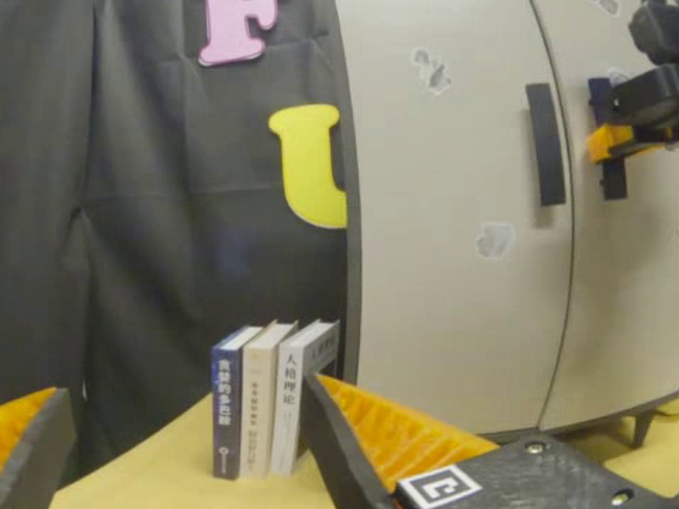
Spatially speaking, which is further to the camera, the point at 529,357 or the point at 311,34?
the point at 311,34

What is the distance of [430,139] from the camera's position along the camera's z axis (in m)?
0.529

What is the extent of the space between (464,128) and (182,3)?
3.504ft

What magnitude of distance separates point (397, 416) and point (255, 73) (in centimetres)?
118.5

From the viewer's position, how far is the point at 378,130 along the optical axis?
0.536 metres

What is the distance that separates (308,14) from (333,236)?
70.3 cm

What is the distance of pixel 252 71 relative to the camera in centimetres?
111.9

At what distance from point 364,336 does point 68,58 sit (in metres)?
1.134

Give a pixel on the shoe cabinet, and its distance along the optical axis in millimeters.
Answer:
(449, 218), 540 millimeters

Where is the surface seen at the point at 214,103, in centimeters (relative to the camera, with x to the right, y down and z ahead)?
(-32.9, -46.7, 112.4)

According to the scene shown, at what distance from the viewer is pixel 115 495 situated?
61.9 cm

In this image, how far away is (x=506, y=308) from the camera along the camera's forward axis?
546 millimetres

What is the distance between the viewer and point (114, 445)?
123.6 cm

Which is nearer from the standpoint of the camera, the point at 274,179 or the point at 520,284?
the point at 520,284

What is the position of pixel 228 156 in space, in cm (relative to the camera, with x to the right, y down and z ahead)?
(-29.2, -29.5, 114.2)

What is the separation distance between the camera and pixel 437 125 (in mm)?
525

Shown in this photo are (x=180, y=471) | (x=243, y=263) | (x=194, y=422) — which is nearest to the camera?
(x=180, y=471)

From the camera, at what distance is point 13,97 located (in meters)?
0.784
